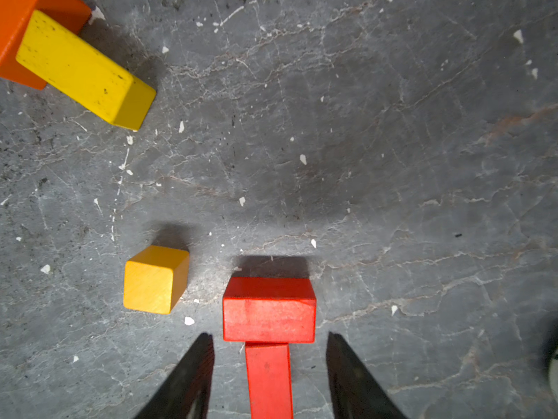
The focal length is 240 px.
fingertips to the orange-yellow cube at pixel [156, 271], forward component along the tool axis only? 5.0 cm
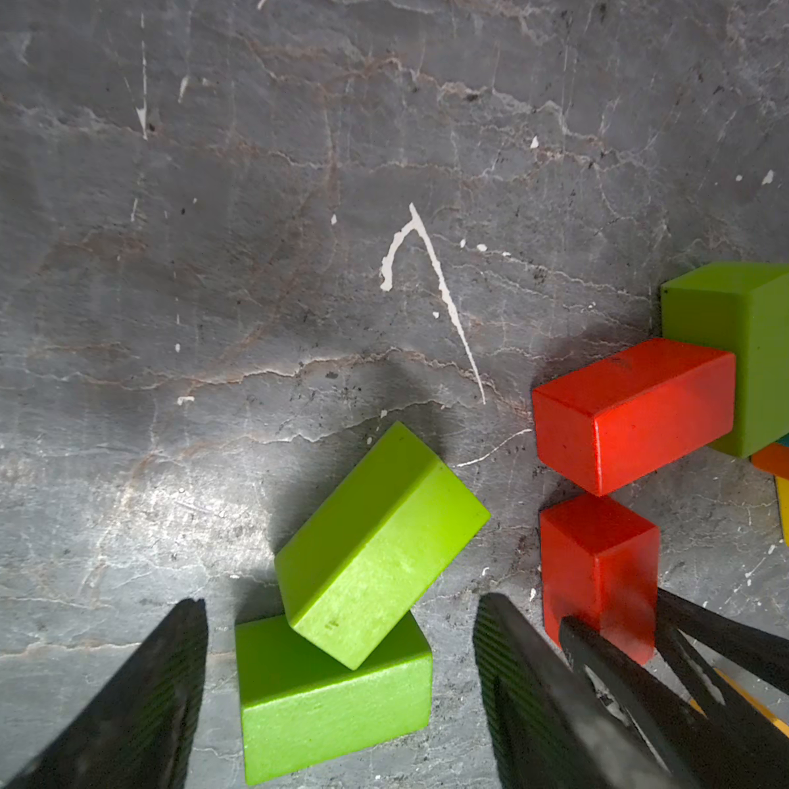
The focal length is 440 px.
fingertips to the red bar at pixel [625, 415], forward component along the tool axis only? 5.8 cm
